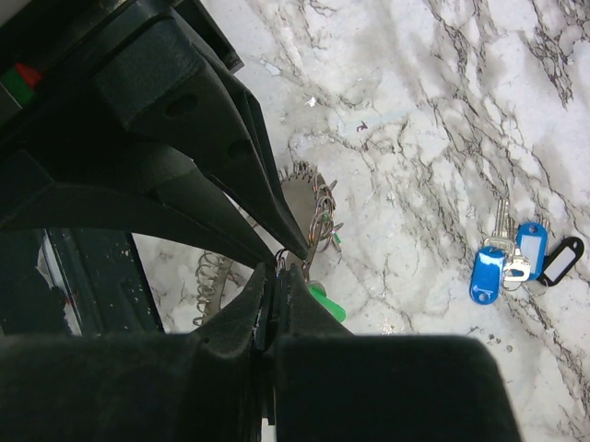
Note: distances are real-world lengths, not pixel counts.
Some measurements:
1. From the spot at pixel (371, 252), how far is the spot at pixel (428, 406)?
about 10.9 inches
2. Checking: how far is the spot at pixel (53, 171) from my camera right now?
about 3.2 inches
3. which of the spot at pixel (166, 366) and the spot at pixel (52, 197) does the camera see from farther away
the spot at pixel (52, 197)
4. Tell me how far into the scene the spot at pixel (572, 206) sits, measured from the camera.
about 11.8 inches
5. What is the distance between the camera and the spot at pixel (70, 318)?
about 11.8 inches
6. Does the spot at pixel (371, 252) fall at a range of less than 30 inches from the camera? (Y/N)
Y
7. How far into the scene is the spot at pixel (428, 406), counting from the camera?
about 1.1 inches
